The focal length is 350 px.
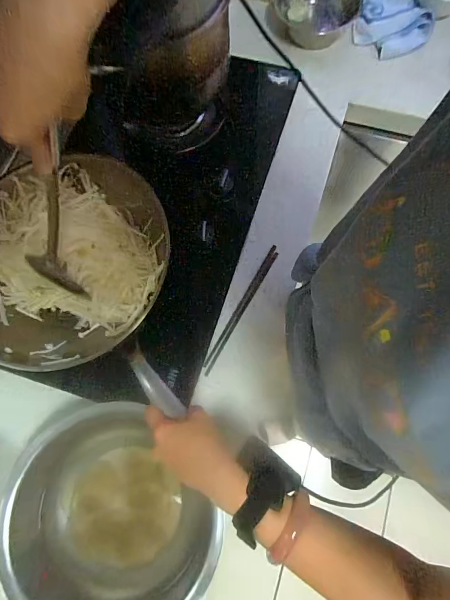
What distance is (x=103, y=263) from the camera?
48.4cm

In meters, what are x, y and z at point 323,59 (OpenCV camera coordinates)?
(0.210, -0.508, 0.767)

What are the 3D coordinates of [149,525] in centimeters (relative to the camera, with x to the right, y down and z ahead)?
(-11.1, 33.1, 48.9)

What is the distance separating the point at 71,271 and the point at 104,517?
360 mm

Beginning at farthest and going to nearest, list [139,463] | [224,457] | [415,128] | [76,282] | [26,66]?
[415,128]
[139,463]
[76,282]
[224,457]
[26,66]

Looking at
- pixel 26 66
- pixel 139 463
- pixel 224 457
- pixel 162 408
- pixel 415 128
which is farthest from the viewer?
pixel 415 128

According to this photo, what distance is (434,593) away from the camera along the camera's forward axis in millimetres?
249

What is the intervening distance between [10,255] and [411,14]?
0.897m

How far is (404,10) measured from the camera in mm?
743

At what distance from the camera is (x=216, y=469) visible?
335 millimetres

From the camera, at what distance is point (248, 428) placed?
0.519 meters

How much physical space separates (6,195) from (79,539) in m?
0.504

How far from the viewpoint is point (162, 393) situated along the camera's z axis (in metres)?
0.405

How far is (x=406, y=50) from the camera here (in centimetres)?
75.9

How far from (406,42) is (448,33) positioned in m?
0.085

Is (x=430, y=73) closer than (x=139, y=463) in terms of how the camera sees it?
No

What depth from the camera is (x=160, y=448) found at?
0.372 m

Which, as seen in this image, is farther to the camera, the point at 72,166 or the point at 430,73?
the point at 430,73

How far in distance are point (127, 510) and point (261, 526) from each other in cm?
28.9

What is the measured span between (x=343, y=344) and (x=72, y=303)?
16.24 inches

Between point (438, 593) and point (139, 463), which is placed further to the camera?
point (139, 463)

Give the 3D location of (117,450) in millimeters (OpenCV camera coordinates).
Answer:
(-165, 235, 526)

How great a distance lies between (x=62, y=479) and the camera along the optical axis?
1.656 feet
